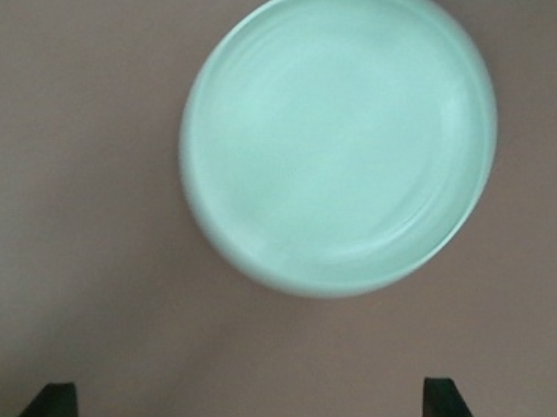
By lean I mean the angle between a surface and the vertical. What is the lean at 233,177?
around 79 deg
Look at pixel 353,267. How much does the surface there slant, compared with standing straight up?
around 67 deg
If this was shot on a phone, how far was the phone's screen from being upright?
around 72 deg
